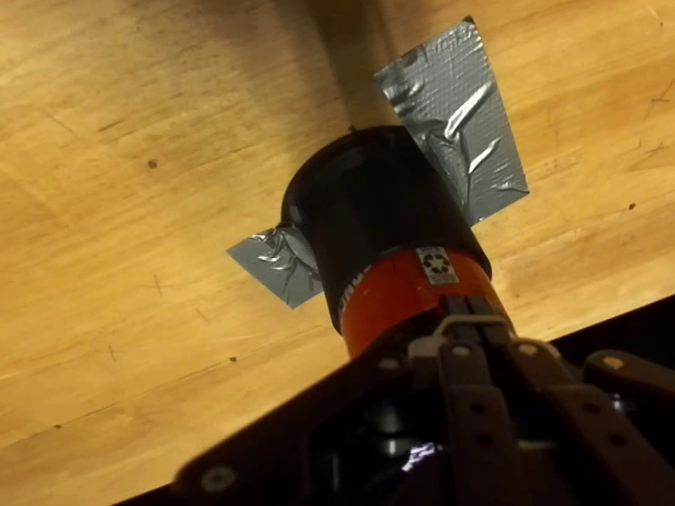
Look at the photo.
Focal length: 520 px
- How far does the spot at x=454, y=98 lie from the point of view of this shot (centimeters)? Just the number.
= 24.3
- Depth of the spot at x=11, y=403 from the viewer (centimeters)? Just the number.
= 36.2
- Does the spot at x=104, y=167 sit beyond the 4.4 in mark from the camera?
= Yes.
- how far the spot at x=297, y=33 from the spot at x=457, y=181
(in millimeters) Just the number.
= 122
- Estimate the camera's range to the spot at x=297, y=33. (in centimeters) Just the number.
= 20.8
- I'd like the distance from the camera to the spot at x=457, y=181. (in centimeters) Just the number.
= 28.3
